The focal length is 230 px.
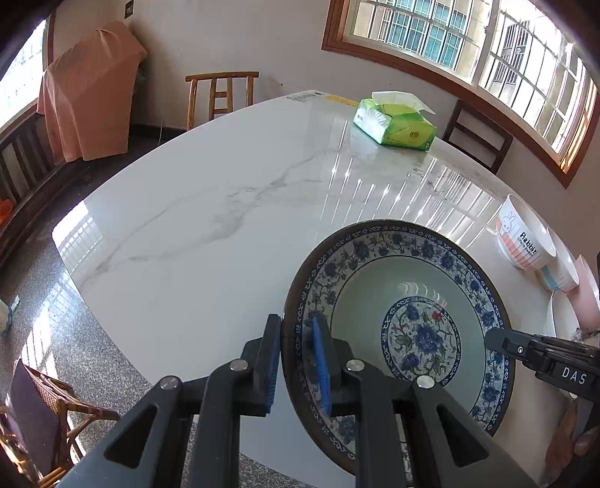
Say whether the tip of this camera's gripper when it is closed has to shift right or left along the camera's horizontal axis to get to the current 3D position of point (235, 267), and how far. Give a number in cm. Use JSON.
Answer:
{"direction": "left", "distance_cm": 4.5}

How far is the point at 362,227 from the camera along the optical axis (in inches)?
6.67

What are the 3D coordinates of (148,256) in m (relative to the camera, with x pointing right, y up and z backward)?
(-0.120, 0.002, -0.159)

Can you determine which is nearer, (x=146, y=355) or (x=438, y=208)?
(x=146, y=355)

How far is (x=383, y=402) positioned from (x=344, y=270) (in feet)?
0.35

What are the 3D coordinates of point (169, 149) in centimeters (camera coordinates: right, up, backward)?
(-17.7, 15.2, -25.9)

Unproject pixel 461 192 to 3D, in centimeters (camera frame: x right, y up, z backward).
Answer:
(27.2, 11.1, -29.8)

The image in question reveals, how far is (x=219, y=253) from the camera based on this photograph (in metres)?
0.17

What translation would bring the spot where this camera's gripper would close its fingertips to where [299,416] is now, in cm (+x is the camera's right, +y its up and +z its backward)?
(0.2, -3.9, 4.0)

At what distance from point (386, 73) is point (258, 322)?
3.873 ft

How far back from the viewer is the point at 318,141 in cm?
30.7

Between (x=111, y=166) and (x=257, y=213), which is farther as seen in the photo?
(x=111, y=166)

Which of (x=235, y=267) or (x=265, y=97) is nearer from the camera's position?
(x=235, y=267)

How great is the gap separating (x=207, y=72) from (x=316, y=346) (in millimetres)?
1681

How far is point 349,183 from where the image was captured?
9.71 inches

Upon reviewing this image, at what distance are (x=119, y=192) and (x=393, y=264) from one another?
296 millimetres

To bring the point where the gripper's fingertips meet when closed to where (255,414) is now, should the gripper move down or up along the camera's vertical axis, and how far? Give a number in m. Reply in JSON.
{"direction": "down", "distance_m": 0.018}

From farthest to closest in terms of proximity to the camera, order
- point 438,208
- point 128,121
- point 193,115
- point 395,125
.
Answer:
point 128,121 > point 193,115 > point 395,125 > point 438,208

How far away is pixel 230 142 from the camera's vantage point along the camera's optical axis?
0.28m

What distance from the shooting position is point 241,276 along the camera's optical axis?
0.16 metres

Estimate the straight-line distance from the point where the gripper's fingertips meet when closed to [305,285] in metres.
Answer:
0.02

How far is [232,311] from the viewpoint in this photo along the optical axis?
144mm

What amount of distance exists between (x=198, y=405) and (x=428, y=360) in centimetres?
14.6

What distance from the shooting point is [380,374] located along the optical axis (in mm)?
71

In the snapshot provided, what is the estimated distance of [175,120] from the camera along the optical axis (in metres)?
1.45

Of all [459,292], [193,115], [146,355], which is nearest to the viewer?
[146,355]

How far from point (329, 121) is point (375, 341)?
39.2 centimetres
